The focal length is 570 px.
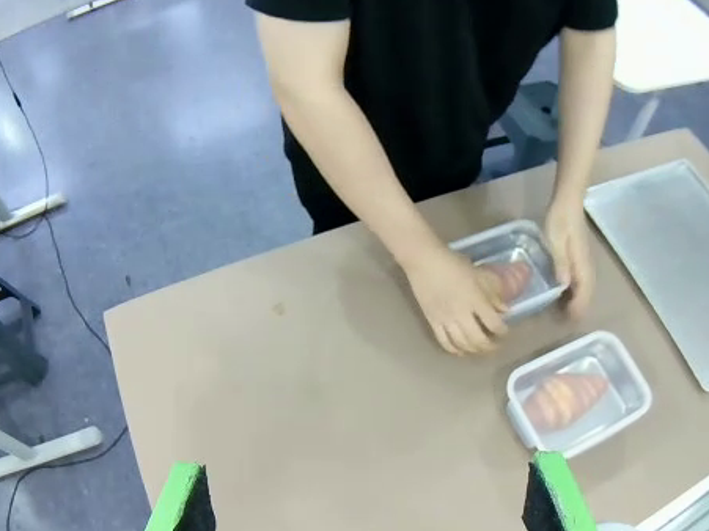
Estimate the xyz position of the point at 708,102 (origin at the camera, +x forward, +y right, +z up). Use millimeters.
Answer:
(2478, 1812, 882)

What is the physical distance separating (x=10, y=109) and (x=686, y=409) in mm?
2915

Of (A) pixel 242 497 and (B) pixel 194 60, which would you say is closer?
(A) pixel 242 497

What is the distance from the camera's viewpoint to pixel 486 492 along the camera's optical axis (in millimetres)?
681

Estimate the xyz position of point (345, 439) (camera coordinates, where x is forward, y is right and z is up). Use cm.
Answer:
(71.8, -1.3, -22.5)

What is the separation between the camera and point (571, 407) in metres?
0.702

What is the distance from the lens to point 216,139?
2215 millimetres

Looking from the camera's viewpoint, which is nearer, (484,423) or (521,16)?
(521,16)

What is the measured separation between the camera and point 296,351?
2.558 feet

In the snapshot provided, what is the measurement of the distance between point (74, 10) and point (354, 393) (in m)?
3.126

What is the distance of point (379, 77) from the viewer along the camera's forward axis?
0.706 m

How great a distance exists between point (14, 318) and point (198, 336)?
1374 mm

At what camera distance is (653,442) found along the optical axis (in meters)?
0.713

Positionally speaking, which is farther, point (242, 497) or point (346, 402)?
point (346, 402)

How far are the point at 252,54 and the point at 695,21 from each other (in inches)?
74.75

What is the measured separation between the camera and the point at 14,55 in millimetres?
2650

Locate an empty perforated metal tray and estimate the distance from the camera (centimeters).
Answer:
(700,260), 88.4 centimeters

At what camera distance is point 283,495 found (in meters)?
0.678
